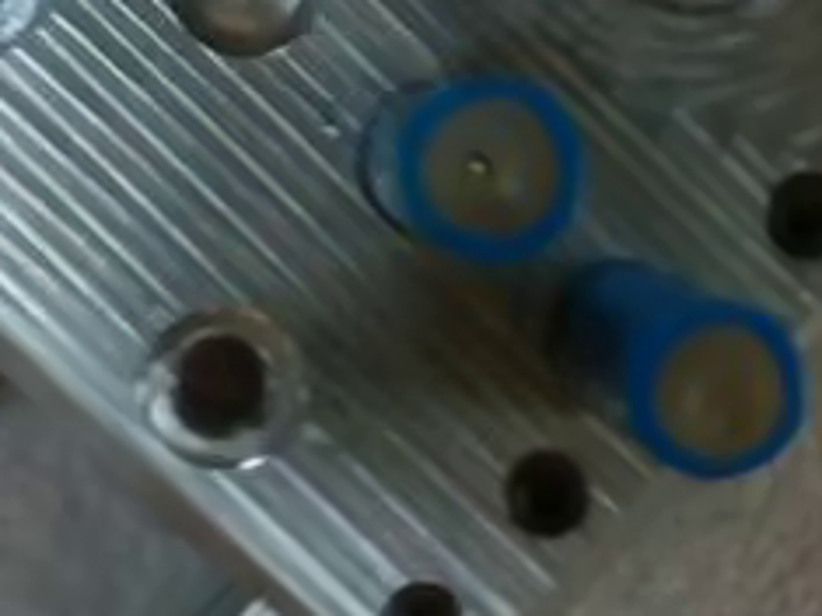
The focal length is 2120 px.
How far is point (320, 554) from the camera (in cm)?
25.4
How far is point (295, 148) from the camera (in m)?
0.25
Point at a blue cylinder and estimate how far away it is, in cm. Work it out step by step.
Location: (704, 379)
Edge pixels: (649, 449), (708, 295)
Apparent size = √((708 - 649)² + (449 - 295)²) = 165 px
Actual size ≈ 1.6 cm
Distance from the camera = focal length · actual size / apparent size = 2120 · 1.6 / 165 = 20.6 cm
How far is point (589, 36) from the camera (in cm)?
25.2
